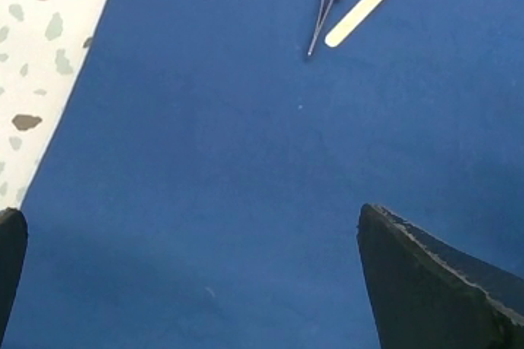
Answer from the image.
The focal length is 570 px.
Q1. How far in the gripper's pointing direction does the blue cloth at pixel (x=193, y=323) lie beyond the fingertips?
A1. 2.2 inches.

